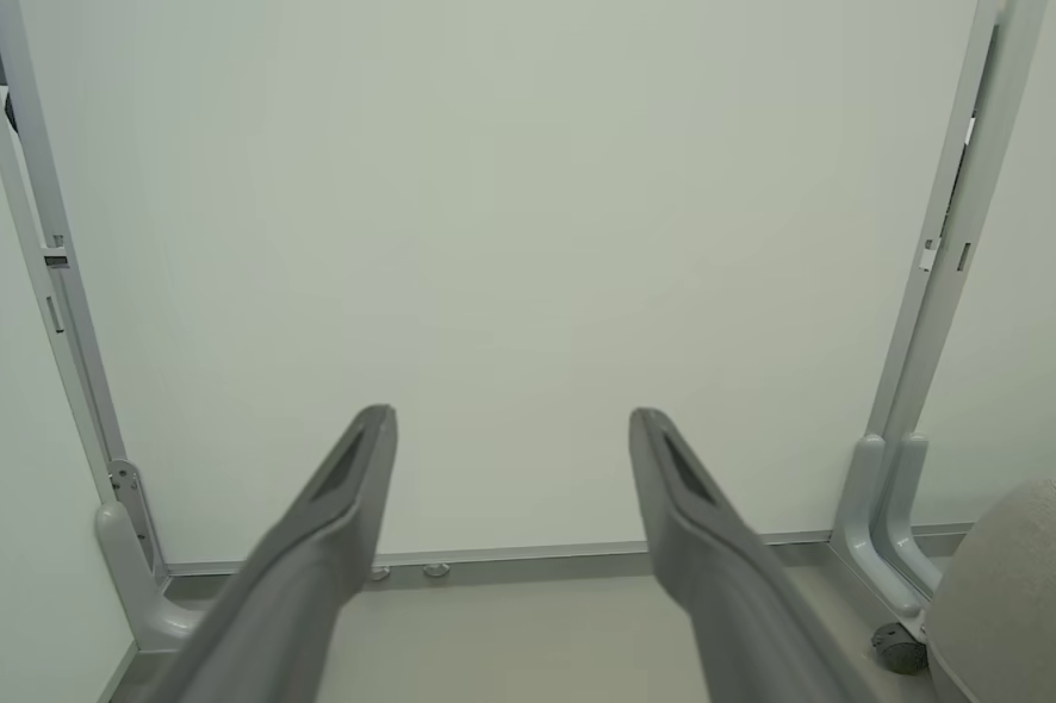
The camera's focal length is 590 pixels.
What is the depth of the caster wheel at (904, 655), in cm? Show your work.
Actual span ≈ 6.8 cm
Endpoints: (876, 631), (921, 670)
Span in pixels = √((921 − 876)² + (670 − 631)²) = 60 px
Distance from the camera = focal length × actual span ÷ span in pixels = 590 × 6.8 ÷ 60 = 66.9 cm
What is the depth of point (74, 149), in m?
0.541
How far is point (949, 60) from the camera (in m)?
0.592
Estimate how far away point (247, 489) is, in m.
0.714
